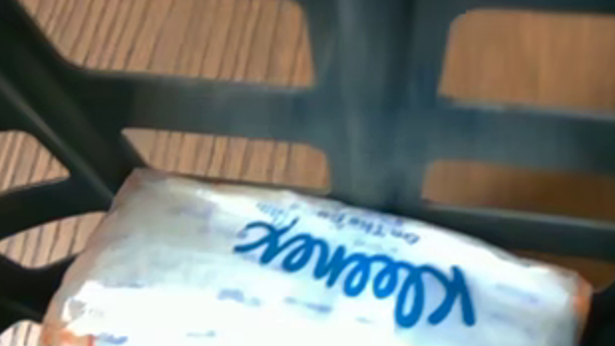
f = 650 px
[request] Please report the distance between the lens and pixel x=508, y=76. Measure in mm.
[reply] 182 mm.
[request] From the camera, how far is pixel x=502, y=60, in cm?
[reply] 18.4 cm.
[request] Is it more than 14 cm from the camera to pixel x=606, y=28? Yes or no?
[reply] Yes.
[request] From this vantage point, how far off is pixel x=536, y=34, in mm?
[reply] 186 mm.
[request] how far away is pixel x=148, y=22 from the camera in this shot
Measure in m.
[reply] 0.201 m.
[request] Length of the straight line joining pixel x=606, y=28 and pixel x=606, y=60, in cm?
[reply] 1.0 cm.
